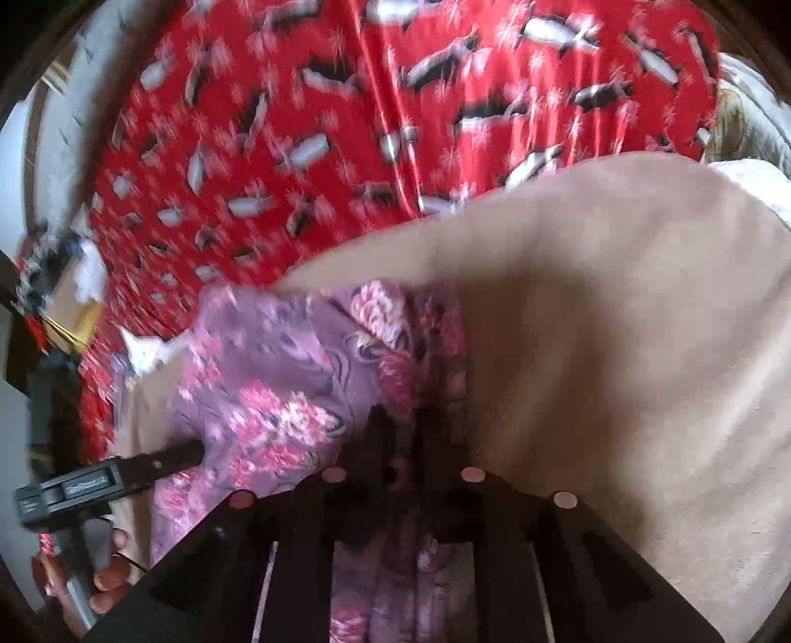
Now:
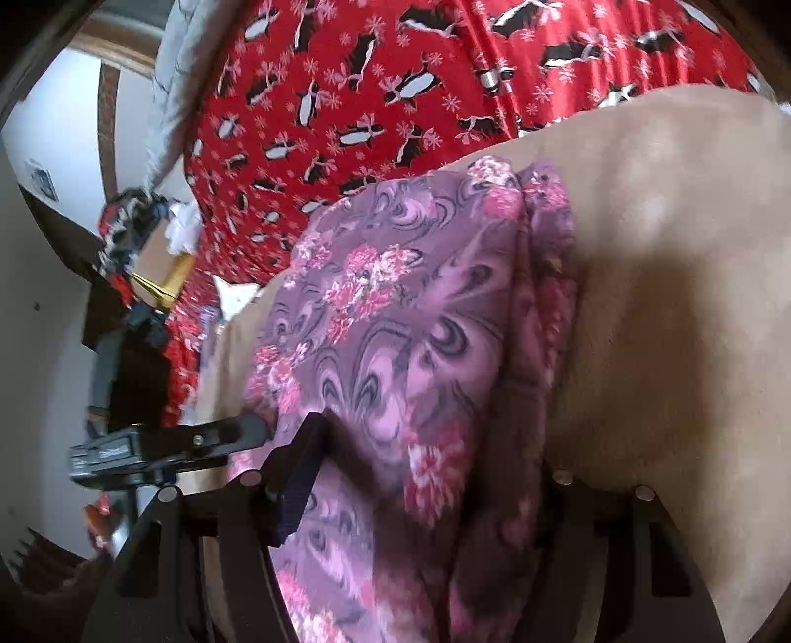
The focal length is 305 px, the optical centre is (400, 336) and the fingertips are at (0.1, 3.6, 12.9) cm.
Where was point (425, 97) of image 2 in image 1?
[317, 161]
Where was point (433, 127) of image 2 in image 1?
[324, 194]
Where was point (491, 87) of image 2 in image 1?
[391, 152]
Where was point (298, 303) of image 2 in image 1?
[202, 420]
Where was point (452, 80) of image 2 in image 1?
[348, 143]
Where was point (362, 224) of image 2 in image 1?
[250, 340]
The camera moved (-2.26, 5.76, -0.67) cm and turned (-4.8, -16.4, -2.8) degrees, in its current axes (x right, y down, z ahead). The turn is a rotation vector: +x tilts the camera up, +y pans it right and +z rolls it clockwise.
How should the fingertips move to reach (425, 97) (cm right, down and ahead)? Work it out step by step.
Match in image 1: (317, 161)
Lens distortion: too large to triangulate
Depth by eye ~ 21.3 cm
Right of the camera ~ 2.3 cm
Down from the camera ~ -21.8 cm
From the fingertips = (right, down, depth) - fingertips = (2.3, -21.8, 21.3) - (0.1, 3.6, 12.9) = (2.2, -25.4, 8.4) cm
Would closing now pinch that exact spot? no
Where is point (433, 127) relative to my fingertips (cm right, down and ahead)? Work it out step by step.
Match in image 1: (324, 194)
Lens distortion: too large to triangulate
Depth by eye ~ 24.3 cm
Right of the camera ~ 3.2 cm
Down from the camera ~ -20.3 cm
From the fingertips = (right, down, depth) - fingertips = (3.2, -20.3, 24.3) - (0.1, 3.6, 12.9) = (3.1, -23.9, 11.4) cm
Would closing now pinch that exact spot? no
